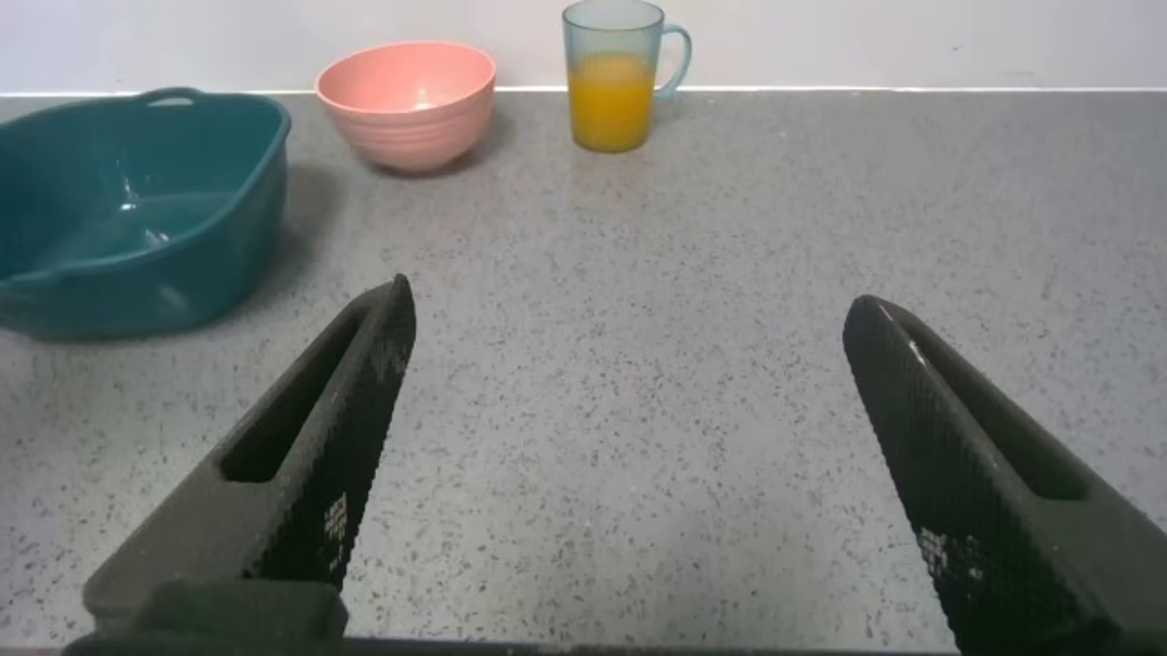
Would you mind estimating how wide the liquid seen at (609, 79) is? Answer in cm. Just the number. 7.0
Find the distance between the pink bowl and the camera. Answer in cm. Just the number. 54.6
Could you work out the distance between the liquid seen at (609, 79) and the pink bowl seen at (407, 92)? Answer in cm. Just the number. 19.4
